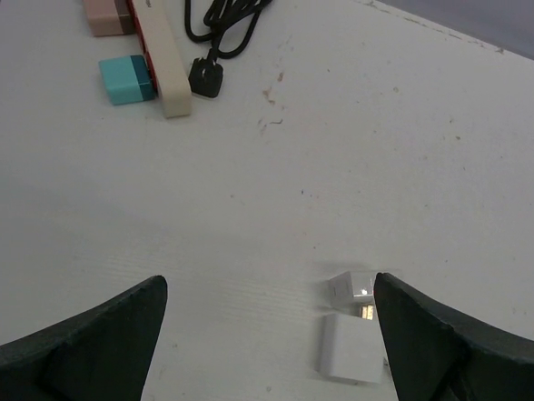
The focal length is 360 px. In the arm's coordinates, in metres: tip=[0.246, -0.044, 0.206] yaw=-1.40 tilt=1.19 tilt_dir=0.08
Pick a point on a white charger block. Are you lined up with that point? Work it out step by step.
White charger block: at (352, 345)
Spot straight below the gripper: (230, 316)
Error right in the image ≈ 0.109 m
Error up in the image ≈ -0.026 m
Image right, in the arm's axes = (cos(yaw), sin(yaw)) = (cos(-1.40), sin(-1.40)) = (0.170, -0.985)
Image up, in the arm's axes = (-sin(yaw), cos(yaw)) = (0.985, 0.170)
Move = error right * image right + error up * image up = 0.109 * (0.170, -0.985) + (-0.026) * (0.985, 0.170) = (-0.007, -0.112) m
Target = tip + move = (0.246, -0.044) + (-0.007, -0.112) = (0.239, -0.156) m
Length of the move = sqrt((-0.007)^2 + (-0.112)^2) = 0.112 m
Lined up (within 0.02 m)? 0.112 >= 0.02, so no
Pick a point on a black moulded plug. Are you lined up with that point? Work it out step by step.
Black moulded plug: at (205, 77)
Spot straight below the gripper: (230, 316)
Error right in the image ≈ -0.043 m
Error up in the image ≈ 0.246 m
Image right, in the arm's axes = (cos(yaw), sin(yaw)) = (cos(-1.40), sin(-1.40)) = (0.170, -0.985)
Image up, in the arm's axes = (-sin(yaw), cos(yaw)) = (0.985, 0.170)
Move = error right * image right + error up * image up = -0.043 * (0.170, -0.985) + 0.246 * (0.985, 0.170) = (0.235, 0.084) m
Target = tip + move = (0.246, -0.044) + (0.235, 0.084) = (0.481, 0.040) m
Length of the move = sqrt(0.235^2 + 0.084^2) = 0.250 m
Lined up (within 0.02 m)? 0.250 >= 0.02, so no
